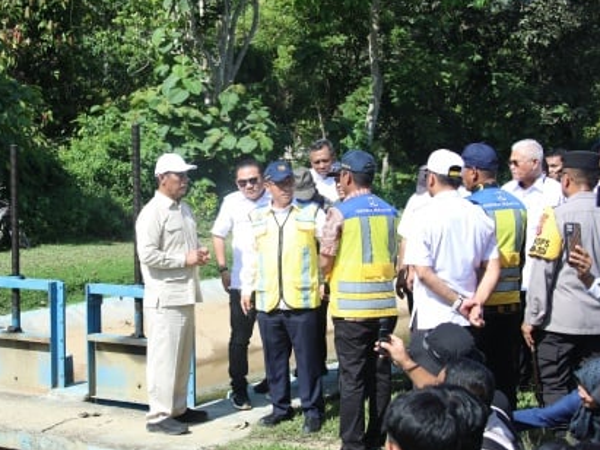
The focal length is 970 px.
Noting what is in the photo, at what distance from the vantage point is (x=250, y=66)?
23870 mm

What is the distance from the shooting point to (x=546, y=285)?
556cm

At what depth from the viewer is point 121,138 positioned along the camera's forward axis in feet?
56.9

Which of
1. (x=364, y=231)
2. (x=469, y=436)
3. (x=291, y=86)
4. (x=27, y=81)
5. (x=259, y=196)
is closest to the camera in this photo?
(x=469, y=436)

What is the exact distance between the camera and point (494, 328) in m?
5.88

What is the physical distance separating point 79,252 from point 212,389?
6388 millimetres

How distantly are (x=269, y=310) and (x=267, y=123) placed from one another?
11.4m

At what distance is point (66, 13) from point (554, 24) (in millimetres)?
11515

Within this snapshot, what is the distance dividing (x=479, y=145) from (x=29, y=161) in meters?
11.1

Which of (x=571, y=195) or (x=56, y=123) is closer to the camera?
(x=571, y=195)

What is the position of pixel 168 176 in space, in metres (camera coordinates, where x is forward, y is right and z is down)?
(6.15, -0.83, -0.31)

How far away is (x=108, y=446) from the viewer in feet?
19.6

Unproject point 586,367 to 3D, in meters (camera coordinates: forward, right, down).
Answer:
(4.22, 1.21, 0.60)

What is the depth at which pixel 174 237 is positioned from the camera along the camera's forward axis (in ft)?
20.2

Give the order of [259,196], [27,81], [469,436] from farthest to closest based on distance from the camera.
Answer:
1. [27,81]
2. [259,196]
3. [469,436]

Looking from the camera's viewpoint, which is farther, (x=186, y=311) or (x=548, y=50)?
(x=548, y=50)

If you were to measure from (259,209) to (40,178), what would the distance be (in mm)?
10433

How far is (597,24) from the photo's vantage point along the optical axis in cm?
2404

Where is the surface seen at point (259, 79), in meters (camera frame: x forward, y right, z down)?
(24.21, -1.02, -3.61)

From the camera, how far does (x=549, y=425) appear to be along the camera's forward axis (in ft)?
15.2

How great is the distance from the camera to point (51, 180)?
53.5ft

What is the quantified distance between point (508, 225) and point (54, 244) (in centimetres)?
1019

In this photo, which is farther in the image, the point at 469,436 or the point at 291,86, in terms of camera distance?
the point at 291,86
